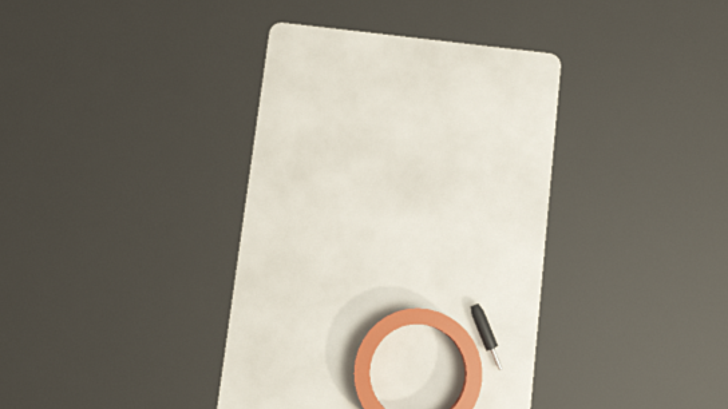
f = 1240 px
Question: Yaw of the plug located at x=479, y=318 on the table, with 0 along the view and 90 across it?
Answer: About 19 deg.

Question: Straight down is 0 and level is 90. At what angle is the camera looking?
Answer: About 6 deg.

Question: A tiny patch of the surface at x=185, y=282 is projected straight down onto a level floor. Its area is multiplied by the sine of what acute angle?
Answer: About 90 deg.

